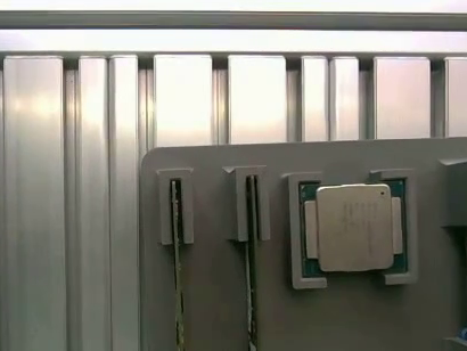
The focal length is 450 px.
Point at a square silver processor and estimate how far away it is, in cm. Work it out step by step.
Pixel: (353, 213)
Edges: (351, 185), (358, 270)
Size in pixels = sqrt((358 - 351)^2 + (270 - 185)^2) = 85 px
True size ≈ 4.2 cm
Depth = focal length * true size / size in pixels = 450 * 4.2 / 85 = 22.2 cm
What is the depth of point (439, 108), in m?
0.248
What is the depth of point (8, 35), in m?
0.236
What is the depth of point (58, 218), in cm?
23.9
